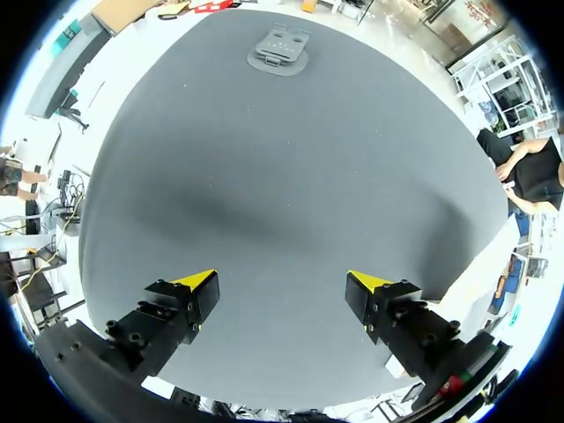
Q: Which is nearest the camera out of the spot at <382, 283> and the spot at <154, 178>?
[A] the spot at <382, 283> [B] the spot at <154, 178>
A: [A]
Q: Checking: how far is the spot at <224, 233> from the spot at <186, 134>?
[A] 0.065 m [B] 0.447 m [C] 0.235 m [D] 0.124 m
A: [D]
Q: Give me the depth of the spot at <256, 304>.
[A] 0.382 m [B] 0.088 m [C] 0.183 m
A: [C]
